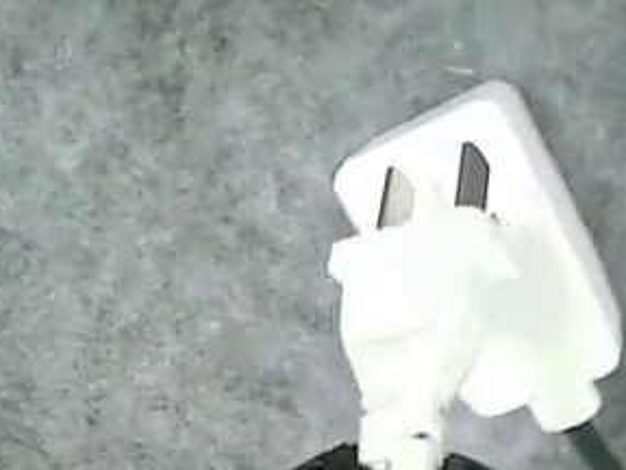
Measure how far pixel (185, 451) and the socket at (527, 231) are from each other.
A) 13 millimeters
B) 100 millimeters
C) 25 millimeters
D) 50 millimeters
B
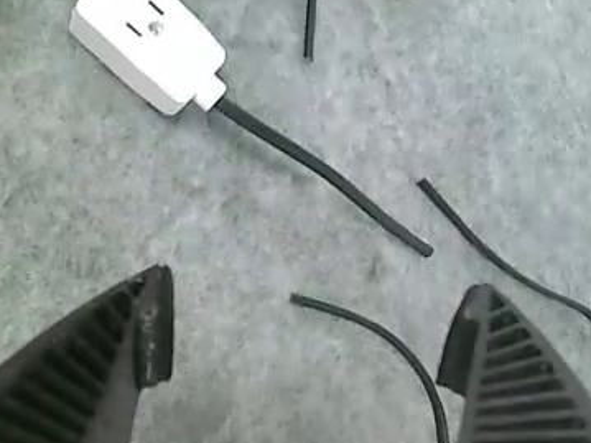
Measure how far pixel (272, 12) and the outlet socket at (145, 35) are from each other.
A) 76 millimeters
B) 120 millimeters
A
